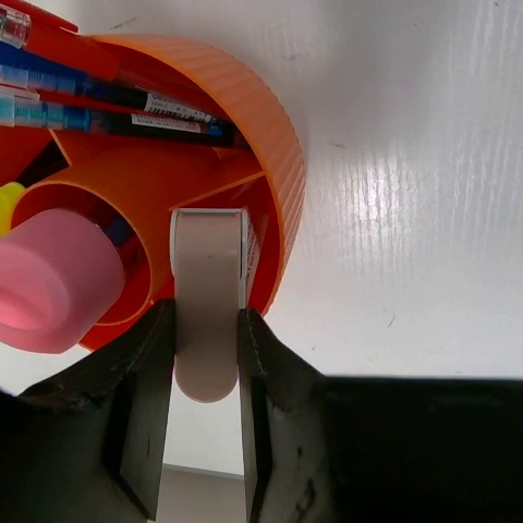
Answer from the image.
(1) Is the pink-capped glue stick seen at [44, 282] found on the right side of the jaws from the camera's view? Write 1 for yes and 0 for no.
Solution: 0
